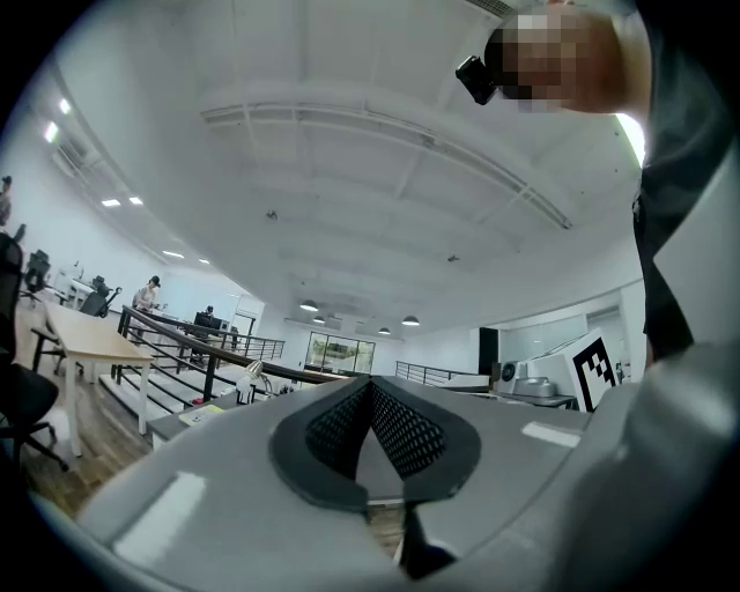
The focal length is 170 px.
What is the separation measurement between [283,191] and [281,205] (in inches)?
15.38

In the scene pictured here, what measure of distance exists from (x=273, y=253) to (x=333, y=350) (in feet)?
17.36

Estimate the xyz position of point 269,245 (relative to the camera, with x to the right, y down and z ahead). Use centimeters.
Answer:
(-261.5, -120.2, 412.6)

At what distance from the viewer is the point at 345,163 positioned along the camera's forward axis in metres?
2.13

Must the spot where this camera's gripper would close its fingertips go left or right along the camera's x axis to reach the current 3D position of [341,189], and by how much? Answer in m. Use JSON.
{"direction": "left", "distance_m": 0.470}

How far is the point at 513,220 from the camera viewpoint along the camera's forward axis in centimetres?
241.5

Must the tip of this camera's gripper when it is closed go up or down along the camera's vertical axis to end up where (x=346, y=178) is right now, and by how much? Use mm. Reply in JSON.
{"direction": "up", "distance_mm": 1776}

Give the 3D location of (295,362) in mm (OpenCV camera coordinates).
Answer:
(-3374, 3211, 7222)

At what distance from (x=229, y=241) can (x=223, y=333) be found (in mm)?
2131

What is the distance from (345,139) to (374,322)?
23.469ft

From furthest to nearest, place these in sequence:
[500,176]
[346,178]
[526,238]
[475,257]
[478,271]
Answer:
1. [478,271]
2. [475,257]
3. [526,238]
4. [346,178]
5. [500,176]

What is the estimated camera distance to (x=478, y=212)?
2.52m

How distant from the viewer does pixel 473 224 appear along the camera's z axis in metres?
2.80

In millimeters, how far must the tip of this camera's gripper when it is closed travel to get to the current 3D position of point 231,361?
1609

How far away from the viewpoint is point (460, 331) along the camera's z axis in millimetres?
5048

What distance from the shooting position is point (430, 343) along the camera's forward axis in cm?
643.6

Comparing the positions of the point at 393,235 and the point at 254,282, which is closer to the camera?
the point at 393,235

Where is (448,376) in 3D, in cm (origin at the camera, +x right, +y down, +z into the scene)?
(237.3, 259.0, 476.1)

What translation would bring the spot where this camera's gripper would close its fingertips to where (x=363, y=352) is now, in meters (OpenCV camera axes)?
(-0.321, 2.862, 8.014)

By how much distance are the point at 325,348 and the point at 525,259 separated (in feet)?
26.27

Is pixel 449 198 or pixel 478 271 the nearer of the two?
pixel 449 198

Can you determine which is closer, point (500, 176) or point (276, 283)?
point (500, 176)

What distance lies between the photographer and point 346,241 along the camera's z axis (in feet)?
12.83

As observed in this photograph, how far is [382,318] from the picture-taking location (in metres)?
8.24

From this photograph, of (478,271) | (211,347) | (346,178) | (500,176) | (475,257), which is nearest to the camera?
(211,347)

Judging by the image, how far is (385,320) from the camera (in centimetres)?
811.1

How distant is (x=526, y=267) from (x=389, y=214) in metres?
2.98
